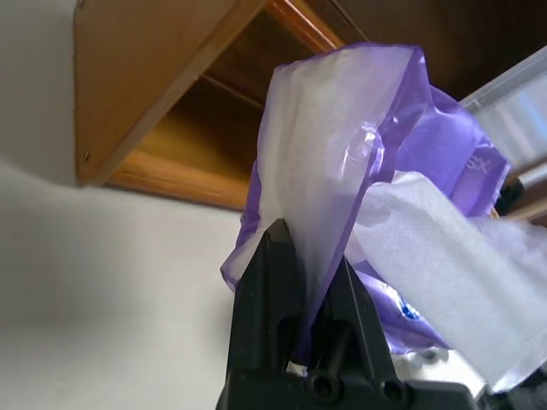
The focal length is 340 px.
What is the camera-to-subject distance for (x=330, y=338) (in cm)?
7.0

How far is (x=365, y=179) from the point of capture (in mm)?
74

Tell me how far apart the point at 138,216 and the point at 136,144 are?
0.047 meters

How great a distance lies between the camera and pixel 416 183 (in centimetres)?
11.3

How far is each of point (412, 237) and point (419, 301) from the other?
0.071 ft

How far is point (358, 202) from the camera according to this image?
7.2cm

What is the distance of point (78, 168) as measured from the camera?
204mm

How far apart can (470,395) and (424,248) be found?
52 mm

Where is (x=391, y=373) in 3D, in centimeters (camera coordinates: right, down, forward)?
(2.3, 3.2, 6.4)

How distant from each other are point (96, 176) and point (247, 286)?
16.2 centimetres

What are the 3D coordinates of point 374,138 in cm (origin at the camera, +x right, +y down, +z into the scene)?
(2.3, -1.6, 7.8)

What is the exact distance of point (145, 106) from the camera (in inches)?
6.58

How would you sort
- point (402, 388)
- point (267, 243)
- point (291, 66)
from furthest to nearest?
1. point (291, 66)
2. point (267, 243)
3. point (402, 388)

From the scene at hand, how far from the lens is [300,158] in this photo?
95mm

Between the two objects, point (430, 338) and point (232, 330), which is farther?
point (430, 338)

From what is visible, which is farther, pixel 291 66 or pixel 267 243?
pixel 291 66

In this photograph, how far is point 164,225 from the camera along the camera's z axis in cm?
22.0

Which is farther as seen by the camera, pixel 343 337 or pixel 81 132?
pixel 81 132

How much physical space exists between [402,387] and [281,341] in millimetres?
24

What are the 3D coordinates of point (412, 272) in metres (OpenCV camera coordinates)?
(0.045, 0.021, 0.109)

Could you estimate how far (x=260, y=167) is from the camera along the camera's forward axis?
12.9cm

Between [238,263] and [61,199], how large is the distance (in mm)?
124

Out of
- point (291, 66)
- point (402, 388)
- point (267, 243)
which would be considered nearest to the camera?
point (402, 388)
